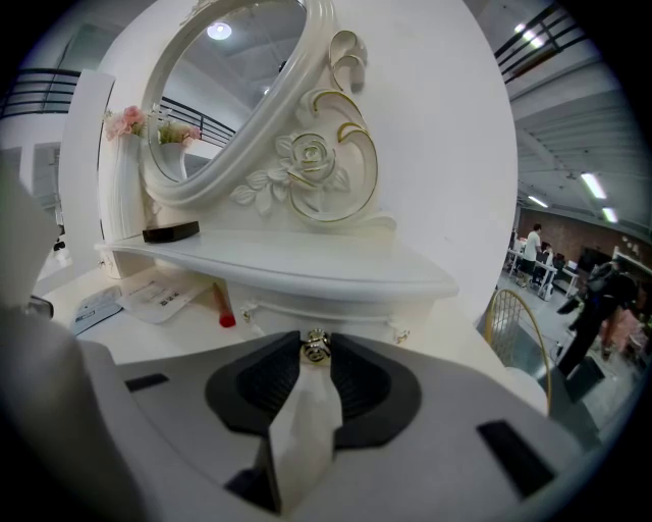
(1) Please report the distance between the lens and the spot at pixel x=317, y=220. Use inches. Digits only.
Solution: 8.0
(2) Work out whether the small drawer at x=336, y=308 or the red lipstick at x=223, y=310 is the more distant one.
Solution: red lipstick
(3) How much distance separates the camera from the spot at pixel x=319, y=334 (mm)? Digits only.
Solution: 107
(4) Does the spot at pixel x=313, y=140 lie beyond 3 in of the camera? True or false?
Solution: true
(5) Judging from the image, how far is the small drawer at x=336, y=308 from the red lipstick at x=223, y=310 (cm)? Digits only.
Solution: 15.0
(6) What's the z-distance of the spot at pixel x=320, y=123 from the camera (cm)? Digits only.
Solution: 15.8
